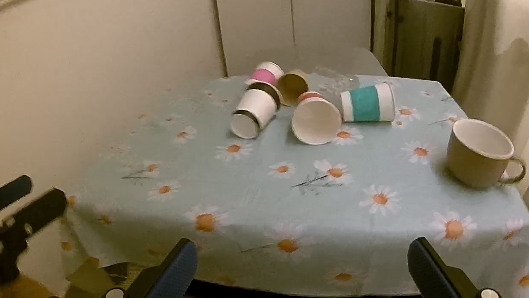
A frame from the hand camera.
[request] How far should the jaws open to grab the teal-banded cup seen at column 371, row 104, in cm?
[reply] About 6.2 cm.
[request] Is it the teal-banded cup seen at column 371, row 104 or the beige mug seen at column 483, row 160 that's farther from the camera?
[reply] The teal-banded cup.
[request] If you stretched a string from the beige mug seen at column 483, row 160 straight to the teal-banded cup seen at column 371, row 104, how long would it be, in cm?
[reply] About 21.1 cm.
